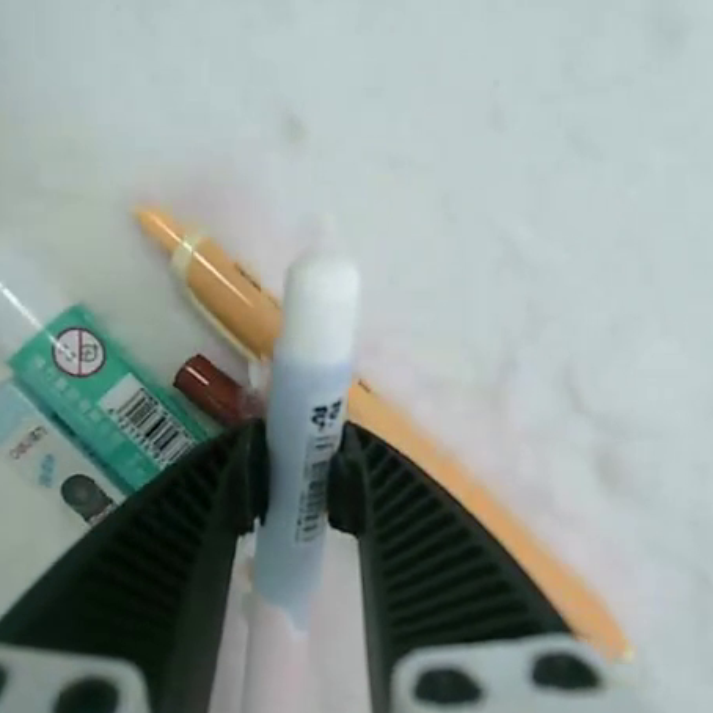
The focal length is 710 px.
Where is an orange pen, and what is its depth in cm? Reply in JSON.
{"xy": [453, 465], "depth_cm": 17.3}
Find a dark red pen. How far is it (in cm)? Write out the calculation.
Position in the image: (209, 387)
Opposite edges: (205, 412), (231, 377)
Size in pixels = sqrt((231 - 205)^2 + (412 - 377)^2) = 44 px
Physical size: about 1.0 cm
Distance from the camera = focal length * physical size / size in pixels = 710 * 1.0 / 44 = 16.1 cm
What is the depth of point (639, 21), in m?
0.145
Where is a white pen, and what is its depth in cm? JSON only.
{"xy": [314, 365], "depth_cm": 13.0}
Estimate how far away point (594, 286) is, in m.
0.159
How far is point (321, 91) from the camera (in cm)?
15.4
